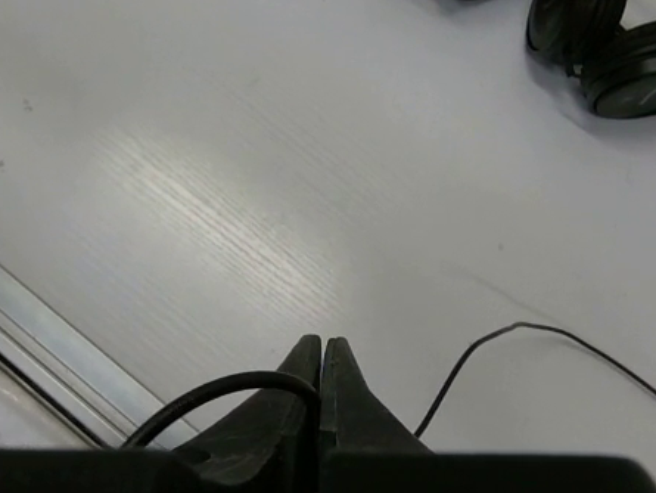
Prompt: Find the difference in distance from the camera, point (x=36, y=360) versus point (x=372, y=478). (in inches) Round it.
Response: 12

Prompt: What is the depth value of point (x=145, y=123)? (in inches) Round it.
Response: 14

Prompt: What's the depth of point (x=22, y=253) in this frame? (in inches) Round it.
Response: 14

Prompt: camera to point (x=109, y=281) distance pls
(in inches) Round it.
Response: 14

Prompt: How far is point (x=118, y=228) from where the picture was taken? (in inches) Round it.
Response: 14

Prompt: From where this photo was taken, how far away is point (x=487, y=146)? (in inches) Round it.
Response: 14

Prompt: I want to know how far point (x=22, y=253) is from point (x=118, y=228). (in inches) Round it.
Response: 2

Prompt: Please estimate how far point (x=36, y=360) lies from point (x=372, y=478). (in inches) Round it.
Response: 14

